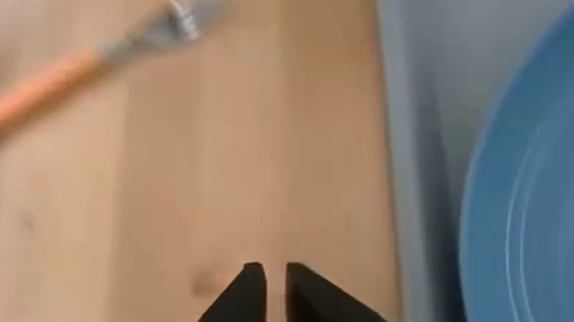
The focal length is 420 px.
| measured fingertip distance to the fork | 20.2 cm |
